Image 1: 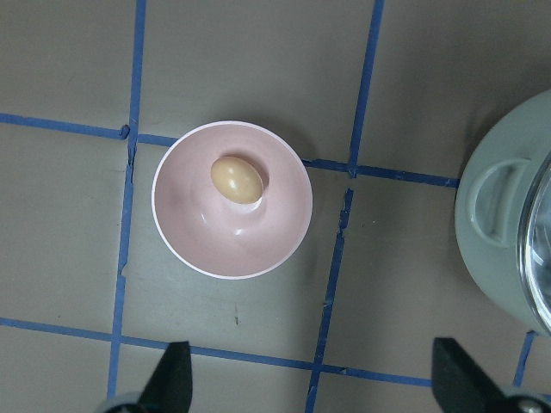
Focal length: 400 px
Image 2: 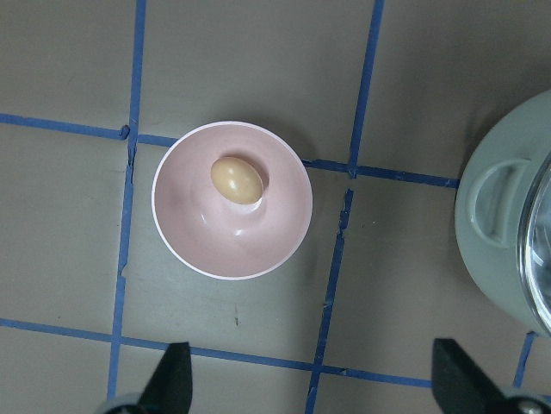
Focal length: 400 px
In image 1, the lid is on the right.
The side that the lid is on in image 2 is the right.
